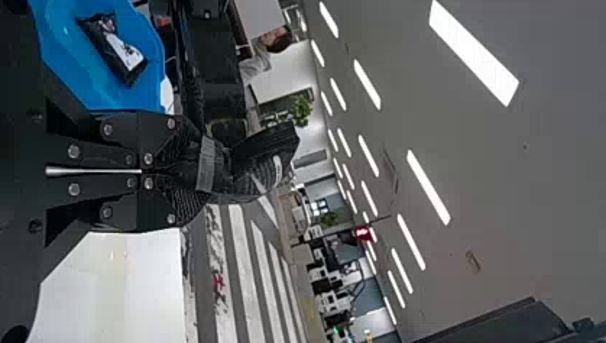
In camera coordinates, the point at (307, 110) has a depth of 8.0 metres.
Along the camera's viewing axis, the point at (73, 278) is 0.4 metres out.
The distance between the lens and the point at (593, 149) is 1.9 metres.
